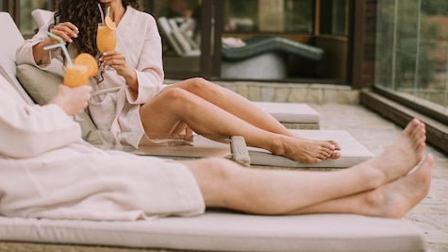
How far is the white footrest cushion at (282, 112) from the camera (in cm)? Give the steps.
Edge pixels: (252, 102), (319, 121)
Actual size ≈ 37.6 cm
Apparent size = √((319 − 252)² + (121 − 102)²) = 70 px
Focal length ≈ 770 px
Distance from the camera = focal length × actual size ÷ apparent size = 770 × 37.6 ÷ 70 = 413.6 cm
